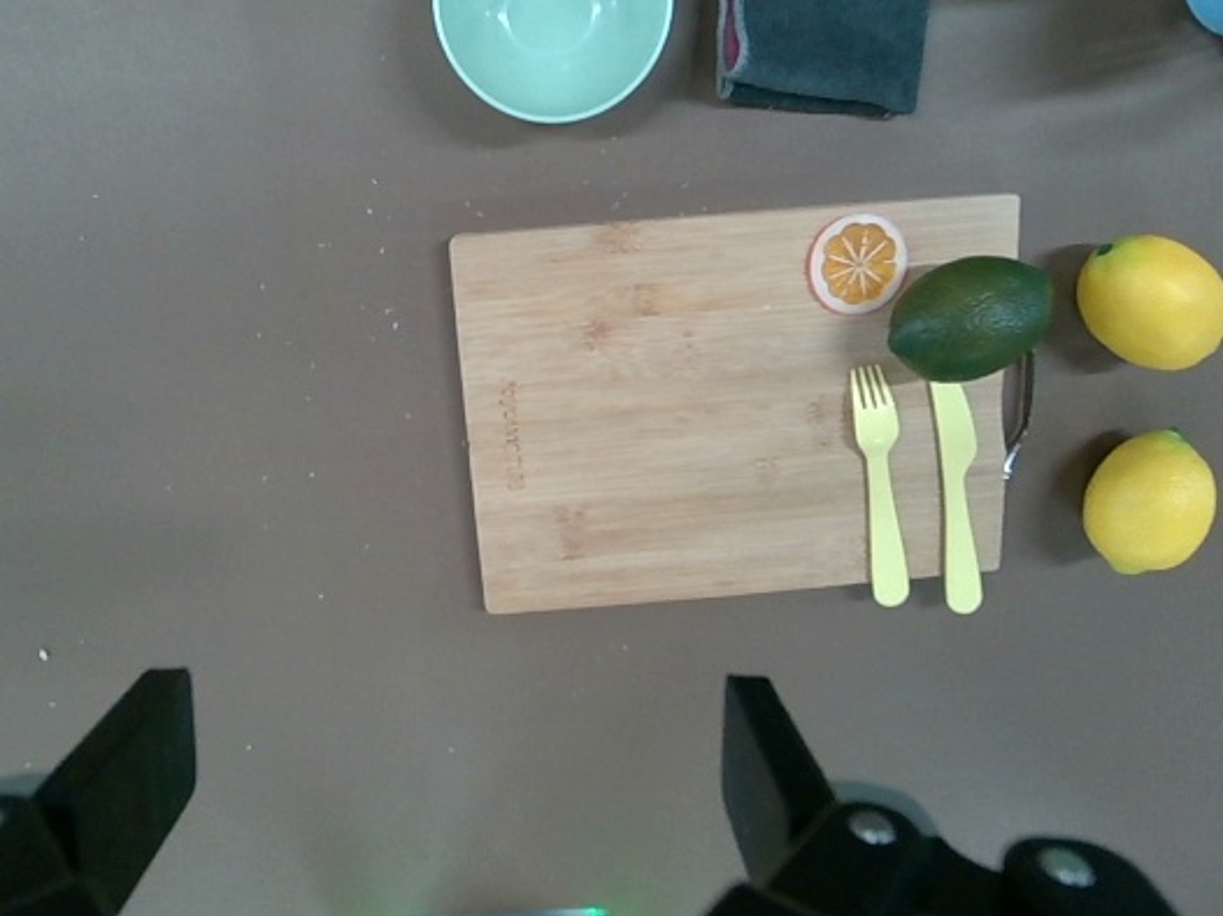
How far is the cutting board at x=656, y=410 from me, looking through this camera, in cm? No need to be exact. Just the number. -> 54
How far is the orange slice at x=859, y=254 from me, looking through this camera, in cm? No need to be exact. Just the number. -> 52
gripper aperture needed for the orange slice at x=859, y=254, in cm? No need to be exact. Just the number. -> 6
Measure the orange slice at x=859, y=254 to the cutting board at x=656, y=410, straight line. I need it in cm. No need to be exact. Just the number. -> 15
